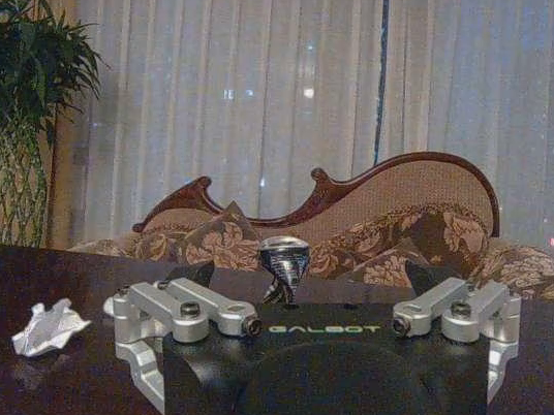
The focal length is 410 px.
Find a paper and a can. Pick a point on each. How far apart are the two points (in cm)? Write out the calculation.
Paper: at (51, 327), depth ≈ 37.7 cm
Can: at (283, 262), depth ≈ 39.5 cm
Difference in the image plane ≈ 22.7 cm
Depth difference = 39.5 - 37.7 = 1.8 cm
Straight-line distance = √(difference in the image plane² + depth difference²) = √(22.7² + 1.8²) = 22.8 cm
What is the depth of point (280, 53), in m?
2.561
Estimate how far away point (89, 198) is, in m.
2.738
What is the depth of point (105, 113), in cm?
272.9
